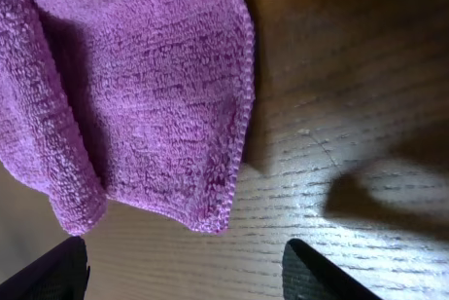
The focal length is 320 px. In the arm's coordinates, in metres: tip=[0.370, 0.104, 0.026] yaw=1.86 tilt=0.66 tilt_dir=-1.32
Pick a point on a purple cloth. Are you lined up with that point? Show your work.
Purple cloth: at (104, 56)
Where the gripper would land if it went straight down: (212, 233)
Error right in the picture ≈ -0.072 m
Error up in the picture ≈ 0.051 m
Picture right, in the arm's axes = (cos(yaw), sin(yaw)) = (cos(1.86), sin(1.86)) = (-0.285, 0.958)
Picture up, in the arm's axes = (-sin(yaw), cos(yaw)) = (-0.958, -0.285)
Move = error right * picture right + error up * picture up = -0.072 * (-0.285, 0.958) + 0.051 * (-0.958, -0.285) = (-0.028, -0.084) m
Goal = tip + move = (0.370, 0.104) + (-0.028, -0.084) = (0.342, 0.020) m
Distance to move = sqrt((-0.028)^2 + (-0.084)^2) = 0.089 m
Lined up (within 0.02 m)? 0.089 >= 0.02, so no
